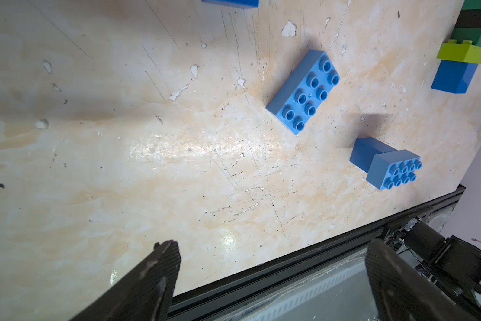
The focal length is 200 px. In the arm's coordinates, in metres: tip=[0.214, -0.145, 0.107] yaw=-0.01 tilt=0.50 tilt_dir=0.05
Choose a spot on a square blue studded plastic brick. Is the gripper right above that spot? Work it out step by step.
Square blue studded plastic brick: pixel (303, 93)
Going straight down, the gripper lands at: (214, 155)
Error right in the picture: about 0.071 m
Error up in the picture: about 0.047 m
Picture right, in the arm's axes = (cos(yaw), sin(yaw)) = (cos(-0.01), sin(-0.01)) = (1.000, -0.010)
Picture up, in the arm's axes = (-sin(yaw), cos(yaw)) = (0.010, 1.000)
Move = error right * picture right + error up * picture up = 0.071 * (1.000, -0.010) + 0.047 * (0.010, 1.000) = (0.071, 0.046) m
New position = tip + move = (0.214, -0.145) + (0.071, 0.046) = (0.285, -0.099) m
Distance to move = sqrt(0.071^2 + 0.046^2) = 0.085 m
Lined up (within 0.02 m)? 0.085 >= 0.02, so no
